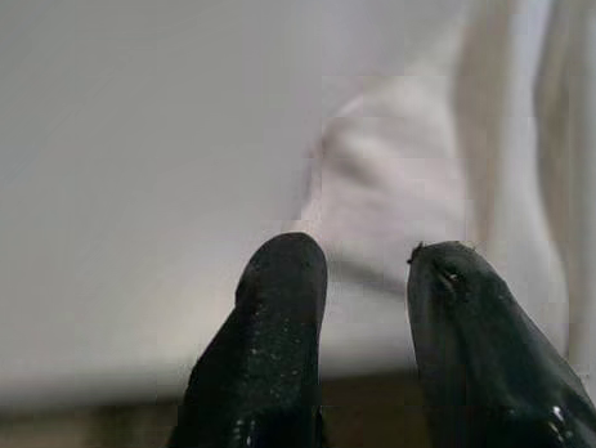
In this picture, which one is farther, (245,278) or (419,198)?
(419,198)

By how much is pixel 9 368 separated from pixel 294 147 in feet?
0.462

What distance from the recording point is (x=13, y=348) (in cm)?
19.6

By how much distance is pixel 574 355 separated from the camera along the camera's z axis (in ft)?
0.517

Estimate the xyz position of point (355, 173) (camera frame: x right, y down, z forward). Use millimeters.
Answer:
(27, -23, 241)

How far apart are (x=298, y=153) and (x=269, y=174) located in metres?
0.017

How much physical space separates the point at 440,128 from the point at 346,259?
0.089 meters

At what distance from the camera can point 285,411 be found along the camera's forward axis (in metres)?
0.058

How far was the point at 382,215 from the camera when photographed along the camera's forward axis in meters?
0.227

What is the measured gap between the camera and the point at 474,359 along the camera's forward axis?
6.4cm

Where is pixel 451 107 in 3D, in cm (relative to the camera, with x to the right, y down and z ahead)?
(7.7, -5.8, 25.7)

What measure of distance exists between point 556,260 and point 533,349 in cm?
14.6

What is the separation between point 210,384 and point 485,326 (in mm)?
35

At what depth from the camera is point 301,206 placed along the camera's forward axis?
0.718 feet

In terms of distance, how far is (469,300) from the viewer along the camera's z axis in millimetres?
71

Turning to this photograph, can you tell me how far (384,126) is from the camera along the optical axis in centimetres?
24.8

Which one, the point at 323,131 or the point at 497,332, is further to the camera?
the point at 323,131

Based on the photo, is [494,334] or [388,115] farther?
[388,115]

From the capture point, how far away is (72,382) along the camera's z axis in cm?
18.7

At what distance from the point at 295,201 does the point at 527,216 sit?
0.096 m

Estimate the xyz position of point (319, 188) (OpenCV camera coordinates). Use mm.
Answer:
(10, -15, 234)
